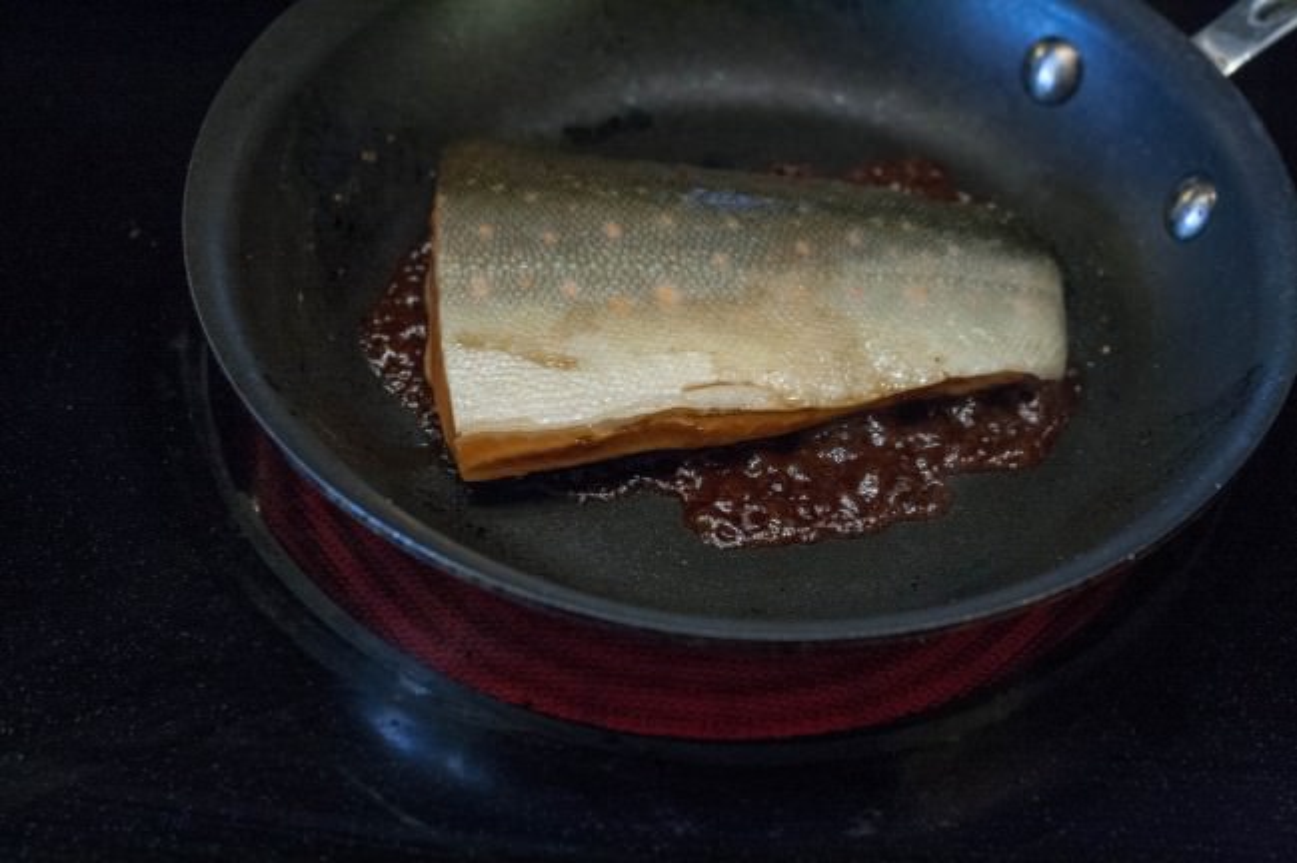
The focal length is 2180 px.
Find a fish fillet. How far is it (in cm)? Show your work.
Pixel: (708, 304)
Edges: (432, 310), (1062, 298)
Apparent span = √((1062 − 432)² + (310 − 298)²) = 630 px
Real span ≈ 14.0 cm
Distance from the camera = focal length × real span / apparent span = 2180 × 14.0 / 630 = 48.4 cm
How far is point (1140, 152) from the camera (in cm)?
54.1
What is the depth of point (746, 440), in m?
0.489
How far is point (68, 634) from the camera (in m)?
0.457
